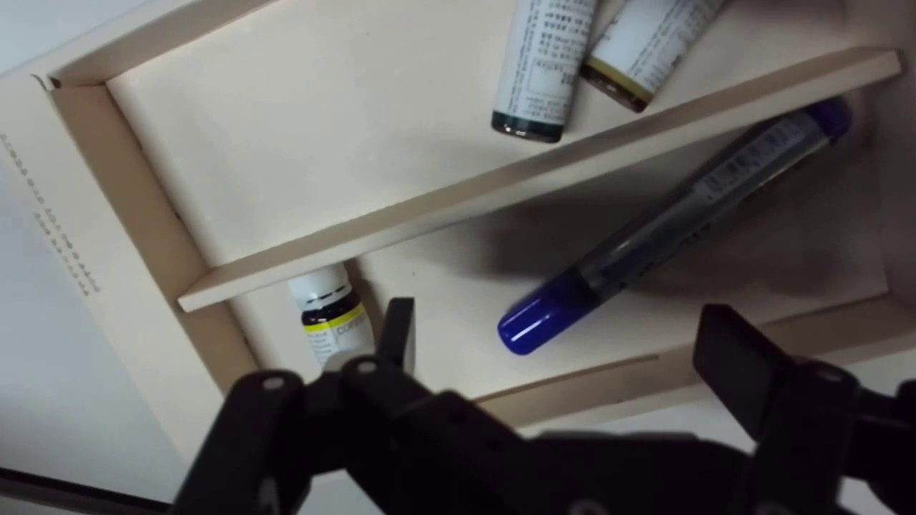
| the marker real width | 1.6 cm |
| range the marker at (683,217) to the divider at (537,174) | 4.8 cm |
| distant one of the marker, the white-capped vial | The white-capped vial |
